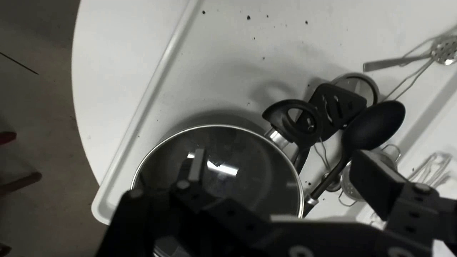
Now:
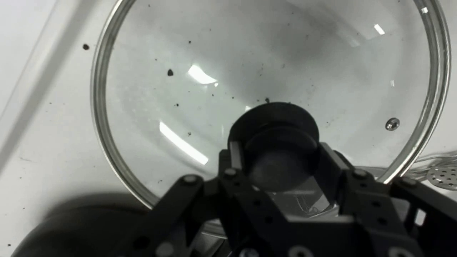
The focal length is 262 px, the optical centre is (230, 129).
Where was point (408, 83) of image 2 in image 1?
out of view
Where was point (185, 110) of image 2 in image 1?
[263, 39]
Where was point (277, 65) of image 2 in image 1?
out of view
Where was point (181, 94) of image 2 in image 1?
[260, 27]
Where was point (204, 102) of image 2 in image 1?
[274, 30]
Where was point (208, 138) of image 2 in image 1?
[280, 57]
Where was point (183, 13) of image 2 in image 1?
out of view
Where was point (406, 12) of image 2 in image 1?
out of view
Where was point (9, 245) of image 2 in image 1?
hidden
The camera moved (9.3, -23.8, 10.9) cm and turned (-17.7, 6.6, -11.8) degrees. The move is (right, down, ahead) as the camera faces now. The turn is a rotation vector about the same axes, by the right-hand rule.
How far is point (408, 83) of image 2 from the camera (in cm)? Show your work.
Same point in image 1: out of view, so can't triangulate
Depth by eye ≈ 23.9 cm
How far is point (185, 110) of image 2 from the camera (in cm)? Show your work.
Same point in image 1: (263, 39)
Lens distortion: small
Without the rotation = (263, 39) rotated by (17.7, -6.6, 11.8) degrees = (265, -56)
Shift in y = -56 − 110 = -166 px
Pixels from centre = -56 − 129 = -185 px
Depth = (focal length × move down − pixels from centre × move ahead) / shift = (262 × (-23.8) − (-185) × 10.9) / (-166) = (-6235.6 − (-2016.5)) / (-166) = -4219.1 / (-166) = 25.4 cm
